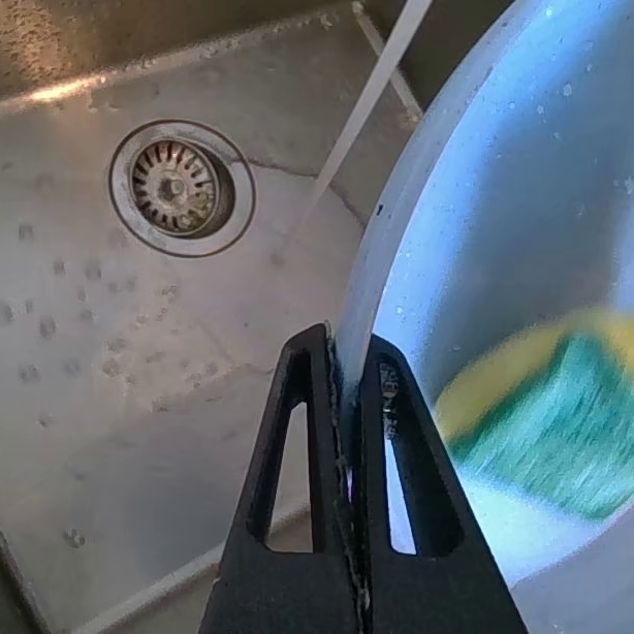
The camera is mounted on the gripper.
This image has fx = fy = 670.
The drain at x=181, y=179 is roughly 4 inches across.
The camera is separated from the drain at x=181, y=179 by 21 inches.
